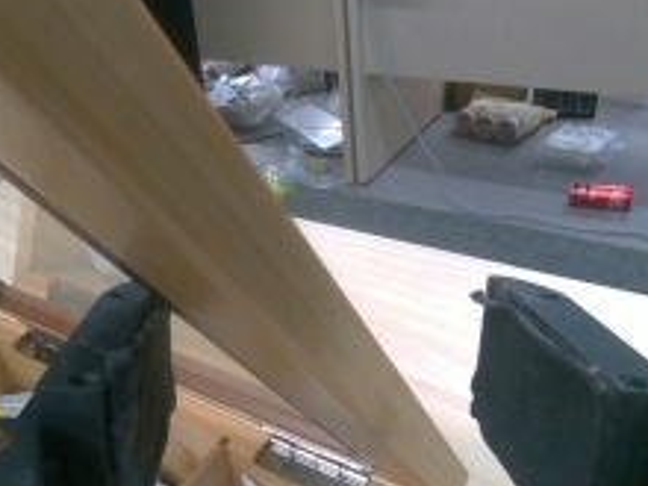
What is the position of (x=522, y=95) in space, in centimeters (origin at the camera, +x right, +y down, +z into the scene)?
(63.2, -47.0, 214.4)

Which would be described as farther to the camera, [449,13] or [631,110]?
[631,110]

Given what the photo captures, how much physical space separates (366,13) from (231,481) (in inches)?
60.64

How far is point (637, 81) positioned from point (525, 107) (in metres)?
0.656

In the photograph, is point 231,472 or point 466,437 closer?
point 231,472

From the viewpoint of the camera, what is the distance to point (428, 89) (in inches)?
81.66

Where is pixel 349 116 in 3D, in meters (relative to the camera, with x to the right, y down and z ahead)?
(0.064, -0.341, 1.770)

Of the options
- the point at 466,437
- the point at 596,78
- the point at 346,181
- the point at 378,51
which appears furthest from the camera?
the point at 346,181

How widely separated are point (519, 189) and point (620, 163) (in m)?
0.305

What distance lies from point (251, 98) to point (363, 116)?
2.144 ft

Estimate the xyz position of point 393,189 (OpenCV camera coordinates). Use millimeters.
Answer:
(188, -145, 1819)

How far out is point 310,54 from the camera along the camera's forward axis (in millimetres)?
1771

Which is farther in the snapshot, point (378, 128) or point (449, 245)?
point (378, 128)

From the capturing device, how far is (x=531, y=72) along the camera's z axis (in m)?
1.517

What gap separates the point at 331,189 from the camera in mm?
1855

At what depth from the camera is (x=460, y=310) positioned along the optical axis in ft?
1.276

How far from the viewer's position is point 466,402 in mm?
328

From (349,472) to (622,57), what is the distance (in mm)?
1436

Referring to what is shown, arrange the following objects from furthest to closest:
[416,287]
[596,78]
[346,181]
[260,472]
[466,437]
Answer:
[346,181] → [596,78] → [416,287] → [466,437] → [260,472]

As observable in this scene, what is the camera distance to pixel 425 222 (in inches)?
65.90

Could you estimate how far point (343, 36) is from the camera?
5.413ft

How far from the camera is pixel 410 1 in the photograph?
60.88 inches

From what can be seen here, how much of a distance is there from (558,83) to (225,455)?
4.804 ft
